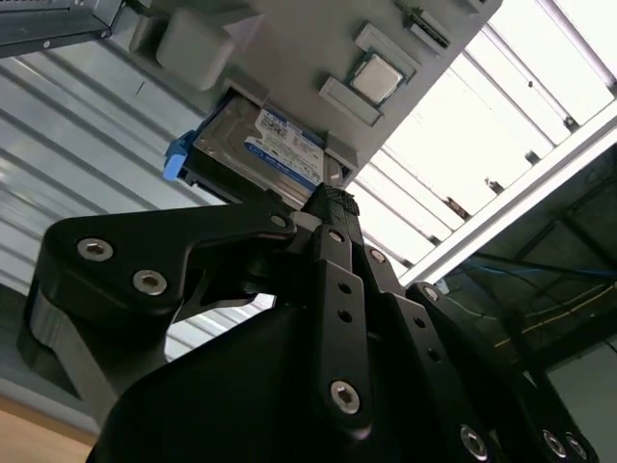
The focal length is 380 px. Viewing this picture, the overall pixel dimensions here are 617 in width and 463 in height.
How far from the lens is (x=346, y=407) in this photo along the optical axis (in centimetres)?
6.5

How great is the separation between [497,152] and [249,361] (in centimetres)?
34.8

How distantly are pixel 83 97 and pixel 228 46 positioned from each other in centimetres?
22.7

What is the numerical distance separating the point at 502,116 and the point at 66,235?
0.35 meters

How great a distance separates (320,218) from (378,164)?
0.23 m

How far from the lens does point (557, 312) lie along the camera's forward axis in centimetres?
146.6

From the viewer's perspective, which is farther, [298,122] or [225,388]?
[298,122]

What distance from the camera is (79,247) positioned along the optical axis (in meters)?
0.07

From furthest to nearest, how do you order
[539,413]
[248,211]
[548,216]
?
1. [548,216]
2. [248,211]
3. [539,413]

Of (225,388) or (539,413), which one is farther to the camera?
(539,413)

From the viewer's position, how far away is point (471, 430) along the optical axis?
0.07 metres

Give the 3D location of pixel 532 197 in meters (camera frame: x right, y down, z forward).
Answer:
(0.220, -0.030, 0.369)

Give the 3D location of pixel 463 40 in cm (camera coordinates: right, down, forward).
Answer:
(12.2, -14.7, 29.5)

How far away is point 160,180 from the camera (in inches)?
14.93

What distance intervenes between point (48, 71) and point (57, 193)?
122mm

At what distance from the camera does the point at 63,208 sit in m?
0.40

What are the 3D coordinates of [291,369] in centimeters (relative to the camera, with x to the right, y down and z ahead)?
(-0.3, 2.8, 7.7)

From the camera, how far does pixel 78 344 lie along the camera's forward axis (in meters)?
0.07

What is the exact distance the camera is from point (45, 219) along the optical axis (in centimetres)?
40.7

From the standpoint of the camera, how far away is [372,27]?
28.4 centimetres

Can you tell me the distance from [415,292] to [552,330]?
1.73 meters

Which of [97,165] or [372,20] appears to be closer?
[372,20]

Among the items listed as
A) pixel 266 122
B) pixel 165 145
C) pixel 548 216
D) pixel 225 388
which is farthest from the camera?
pixel 548 216
